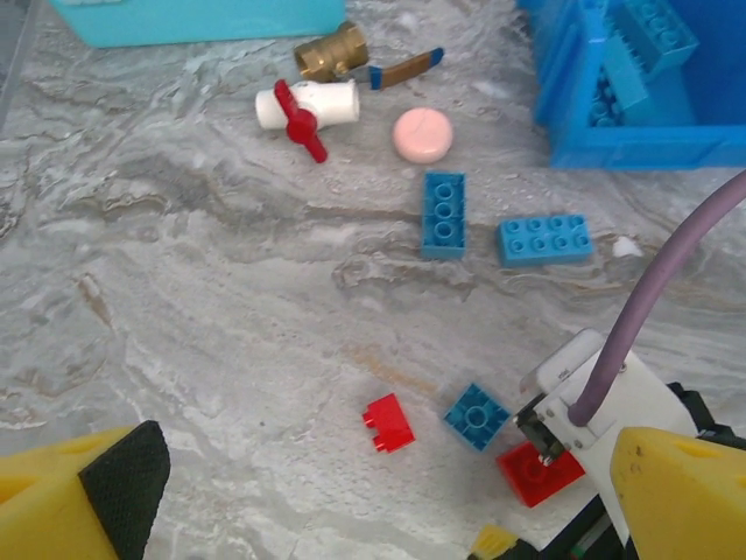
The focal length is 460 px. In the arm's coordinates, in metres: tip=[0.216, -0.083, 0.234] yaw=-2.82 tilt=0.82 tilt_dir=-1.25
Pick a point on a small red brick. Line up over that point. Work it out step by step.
Small red brick: at (387, 422)
Where the gripper would land: (387, 458)
Gap right in the image ~ 0.000 m
Gap up in the image ~ 0.020 m
Image right, in the arm's axes = (cos(yaw), sin(yaw)) = (cos(-2.82), sin(-2.82)) = (-0.949, -0.316)
Image up, in the arm's axes = (-sin(yaw), cos(yaw)) = (0.316, -0.949)
Move = gap right * image right + gap up * image up = 0.000 * (-0.949, -0.316) + 0.020 * (0.316, -0.949) = (0.006, -0.019) m
Target = tip + move = (0.216, -0.083) + (0.006, -0.019) = (0.222, -0.102) m
Distance to move = sqrt(0.006**2 + (-0.019)**2) = 0.01992 m
Lined up to begin with (within 0.02 m)? 0.01992 < 0.02, so yes
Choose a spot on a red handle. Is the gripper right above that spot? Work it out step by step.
Red handle: at (301, 126)
Where the gripper would land: (387, 458)
Gap right in the image ~ -0.063 m
Gap up in the image ~ 0.233 m
Image right, in the arm's axes = (cos(yaw), sin(yaw)) = (cos(-2.82), sin(-2.82)) = (-0.949, -0.316)
Image up, in the arm's axes = (-sin(yaw), cos(yaw)) = (0.316, -0.949)
Move = gap right * image right + gap up * image up = -0.063 * (-0.949, -0.316) + 0.233 * (0.316, -0.949) = (0.133, -0.201) m
Target = tip + move = (0.216, -0.083) + (0.133, -0.201) = (0.349, -0.284) m
Distance to move = sqrt(0.133**2 + (-0.201)**2) = 0.241 m
Lined up (within 0.02 m)? 0.241 >= 0.02, so no
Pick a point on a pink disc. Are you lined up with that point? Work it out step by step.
Pink disc: at (422, 134)
Where the gripper would land: (387, 458)
Gap right in the image ~ 0.031 m
Gap up in the image ~ 0.242 m
Image right, in the arm's axes = (cos(yaw), sin(yaw)) = (cos(-2.82), sin(-2.82)) = (-0.949, -0.316)
Image up, in the arm's axes = (-sin(yaw), cos(yaw)) = (0.316, -0.949)
Move = gap right * image right + gap up * image up = 0.031 * (-0.949, -0.316) + 0.242 * (0.316, -0.949) = (0.047, -0.239) m
Target = tip + move = (0.216, -0.083) + (0.047, -0.239) = (0.263, -0.322) m
Distance to move = sqrt(0.047**2 + (-0.239)**2) = 0.244 m
Lined up (within 0.02 m)? 0.244 >= 0.02, so no
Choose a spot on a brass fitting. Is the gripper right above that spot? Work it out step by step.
Brass fitting: at (330, 50)
Where the gripper would land: (387, 458)
Gap right in the image ~ -0.045 m
Gap up in the image ~ 0.318 m
Image right, in the arm's axes = (cos(yaw), sin(yaw)) = (cos(-2.82), sin(-2.82)) = (-0.949, -0.316)
Image up, in the arm's axes = (-sin(yaw), cos(yaw)) = (0.316, -0.949)
Move = gap right * image right + gap up * image up = -0.045 * (-0.949, -0.316) + 0.318 * (0.316, -0.949) = (0.143, -0.288) m
Target = tip + move = (0.216, -0.083) + (0.143, -0.288) = (0.359, -0.371) m
Distance to move = sqrt(0.143**2 + (-0.288)**2) = 0.322 m
Lined up (within 0.02 m)? 0.322 >= 0.02, so no
